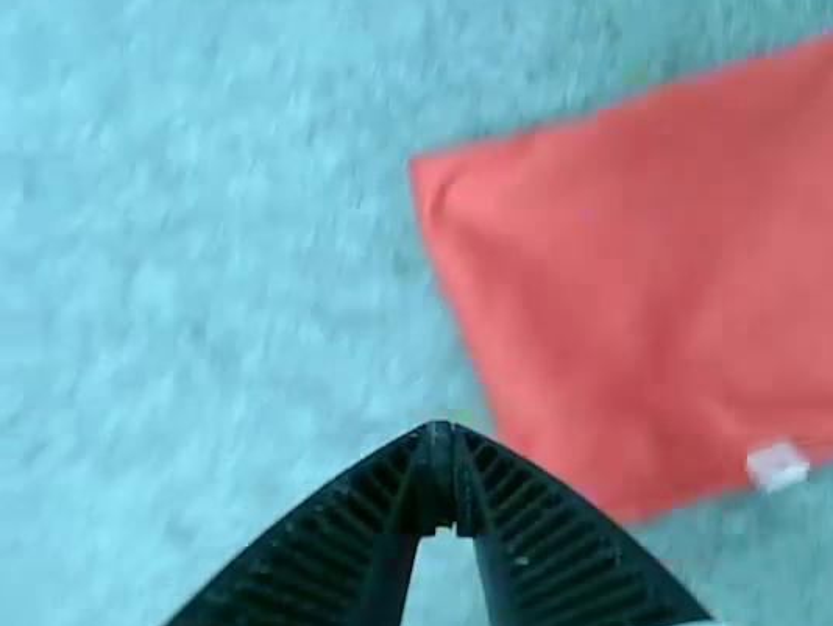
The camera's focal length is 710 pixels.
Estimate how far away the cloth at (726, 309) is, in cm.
25.9
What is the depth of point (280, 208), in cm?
25.9
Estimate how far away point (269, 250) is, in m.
0.259
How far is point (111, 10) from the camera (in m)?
0.250
